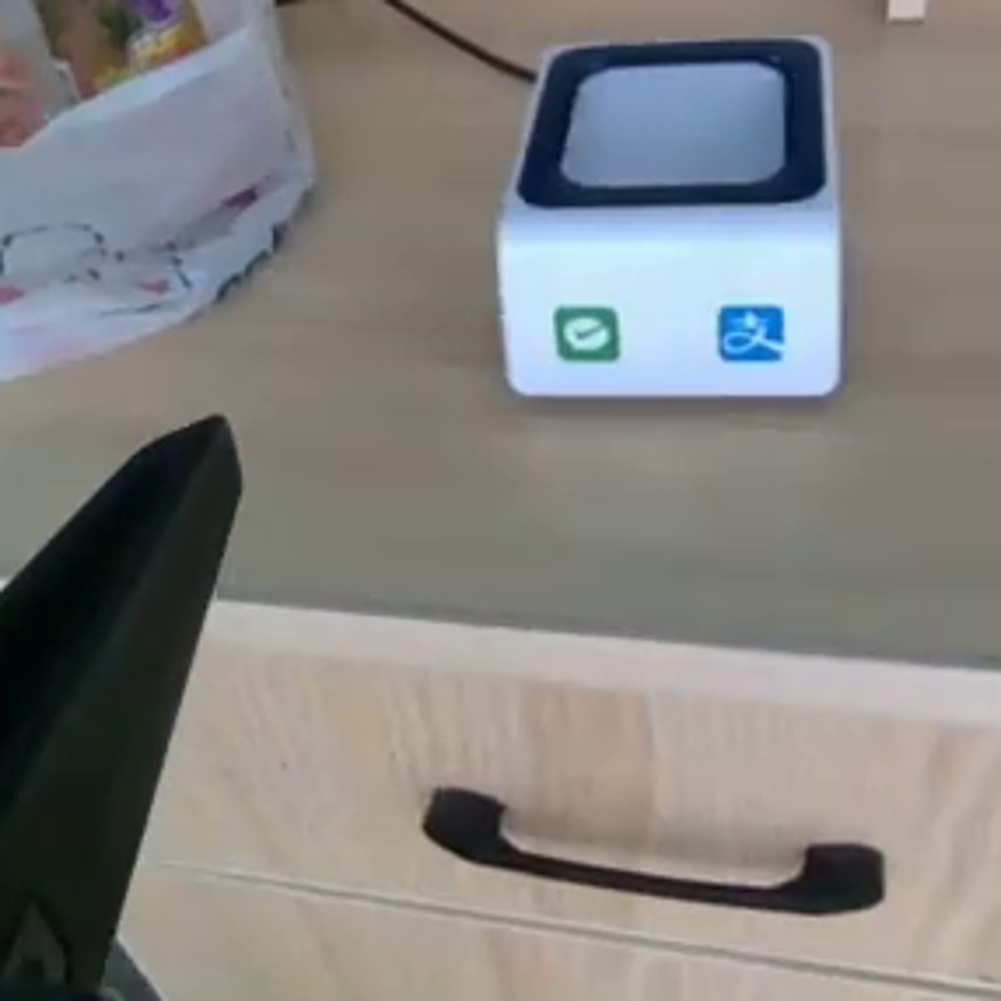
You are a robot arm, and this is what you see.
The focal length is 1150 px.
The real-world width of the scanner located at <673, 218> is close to 0.10 metres.
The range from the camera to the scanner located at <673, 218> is 0.33 metres.
